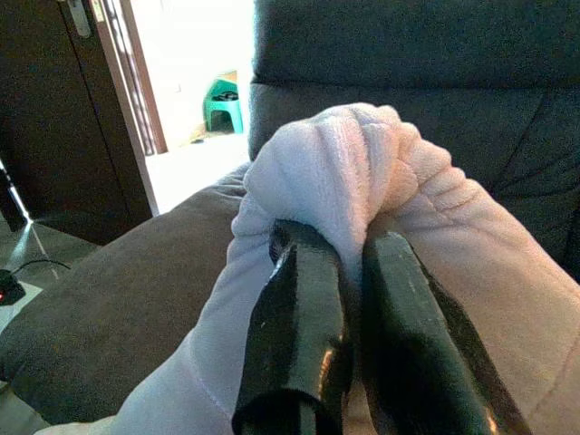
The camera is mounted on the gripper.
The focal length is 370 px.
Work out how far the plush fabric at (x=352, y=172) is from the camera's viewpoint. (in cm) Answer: 8.3
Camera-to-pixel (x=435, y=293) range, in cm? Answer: 6.4
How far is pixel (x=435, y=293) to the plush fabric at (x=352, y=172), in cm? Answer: 3.2
